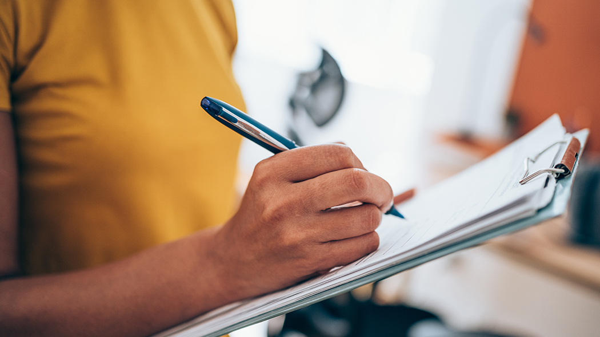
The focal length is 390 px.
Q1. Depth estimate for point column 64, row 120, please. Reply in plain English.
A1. The scene depth at point column 64, row 120 is 31.6cm.

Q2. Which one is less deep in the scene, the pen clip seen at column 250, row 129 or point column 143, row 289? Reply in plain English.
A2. Of the two, the pen clip seen at column 250, row 129 and point column 143, row 289, the one nearest the camera is the pen clip seen at column 250, row 129.

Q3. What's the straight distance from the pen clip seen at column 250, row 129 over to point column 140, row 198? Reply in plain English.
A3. Taking depth into account, the pen clip seen at column 250, row 129 and point column 140, row 198 are 16.6cm apart.

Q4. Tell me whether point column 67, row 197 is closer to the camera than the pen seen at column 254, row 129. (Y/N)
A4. N

